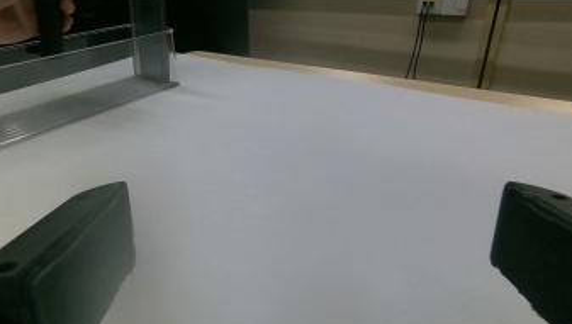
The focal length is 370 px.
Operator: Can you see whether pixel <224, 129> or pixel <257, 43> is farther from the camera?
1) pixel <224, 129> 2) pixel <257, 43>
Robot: 2
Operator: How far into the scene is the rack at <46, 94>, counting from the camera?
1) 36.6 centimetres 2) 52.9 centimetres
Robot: 1
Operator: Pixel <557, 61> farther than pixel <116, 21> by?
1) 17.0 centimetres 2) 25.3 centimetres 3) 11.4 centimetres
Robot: 1
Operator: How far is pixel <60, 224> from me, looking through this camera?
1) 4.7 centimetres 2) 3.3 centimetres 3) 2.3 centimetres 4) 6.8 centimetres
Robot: 4
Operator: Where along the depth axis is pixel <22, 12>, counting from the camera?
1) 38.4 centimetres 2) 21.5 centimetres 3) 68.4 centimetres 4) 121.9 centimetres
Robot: 1
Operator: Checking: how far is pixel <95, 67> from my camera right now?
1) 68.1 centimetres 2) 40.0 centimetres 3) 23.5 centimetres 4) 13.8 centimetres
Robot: 2
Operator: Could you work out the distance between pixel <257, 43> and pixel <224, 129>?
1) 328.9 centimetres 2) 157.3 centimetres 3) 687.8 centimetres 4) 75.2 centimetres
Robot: 2
